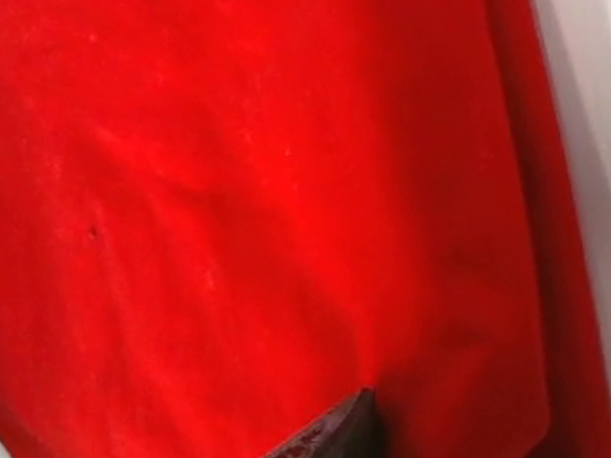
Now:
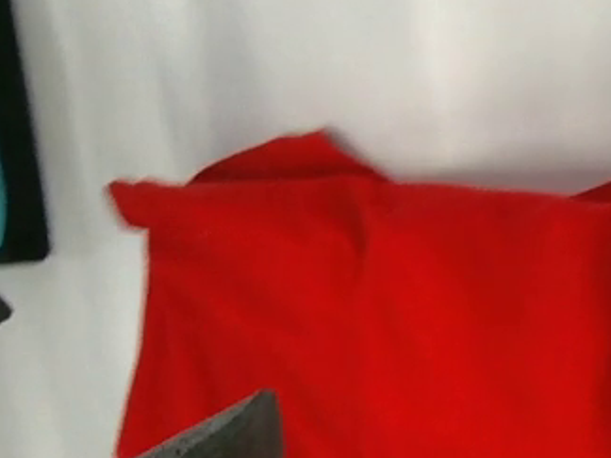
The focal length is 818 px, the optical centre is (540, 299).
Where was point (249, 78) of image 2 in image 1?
out of view
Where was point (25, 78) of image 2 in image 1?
out of view
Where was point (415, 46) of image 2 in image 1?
out of view
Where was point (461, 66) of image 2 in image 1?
out of view
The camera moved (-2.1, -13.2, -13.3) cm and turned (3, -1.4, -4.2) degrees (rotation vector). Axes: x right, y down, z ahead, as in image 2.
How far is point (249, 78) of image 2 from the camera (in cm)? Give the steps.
Match in image 1: out of view, so can't triangulate
Estimated depth ≈ 34.9 cm
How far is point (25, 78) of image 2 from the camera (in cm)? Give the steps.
Match in image 1: out of view, so can't triangulate
Estimated depth ≈ 47.2 cm
